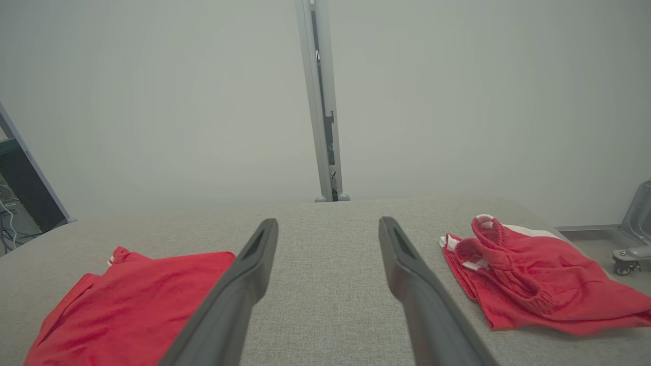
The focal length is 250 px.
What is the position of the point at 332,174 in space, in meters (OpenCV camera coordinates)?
(0.027, -0.098, 0.818)

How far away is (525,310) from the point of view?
0.24 m

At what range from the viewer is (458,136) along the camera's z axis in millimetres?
716

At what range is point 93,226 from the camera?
1.815 ft

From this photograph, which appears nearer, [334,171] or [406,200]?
[406,200]

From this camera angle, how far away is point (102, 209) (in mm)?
919

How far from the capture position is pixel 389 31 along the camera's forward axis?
613 millimetres

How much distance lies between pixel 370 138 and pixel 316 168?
0.622 feet

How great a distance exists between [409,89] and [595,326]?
620mm

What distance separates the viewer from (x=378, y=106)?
698mm

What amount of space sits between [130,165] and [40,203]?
1054 millimetres

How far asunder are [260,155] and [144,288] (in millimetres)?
567

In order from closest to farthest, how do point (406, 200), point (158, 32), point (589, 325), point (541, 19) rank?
1. point (589, 325)
2. point (406, 200)
3. point (541, 19)
4. point (158, 32)

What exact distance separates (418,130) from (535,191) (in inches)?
17.06

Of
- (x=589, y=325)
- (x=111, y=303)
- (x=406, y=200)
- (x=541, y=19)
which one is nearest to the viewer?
(x=589, y=325)

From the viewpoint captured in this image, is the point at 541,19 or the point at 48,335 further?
the point at 541,19

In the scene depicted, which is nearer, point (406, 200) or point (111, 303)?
point (111, 303)

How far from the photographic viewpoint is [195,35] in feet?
2.12

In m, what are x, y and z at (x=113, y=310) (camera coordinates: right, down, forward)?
(-0.228, 0.115, 0.265)

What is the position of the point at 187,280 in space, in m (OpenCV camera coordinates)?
(-0.153, 0.085, 0.279)

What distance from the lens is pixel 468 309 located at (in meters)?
0.26

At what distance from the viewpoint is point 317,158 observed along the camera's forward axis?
2.573 ft

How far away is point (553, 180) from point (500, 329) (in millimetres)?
765
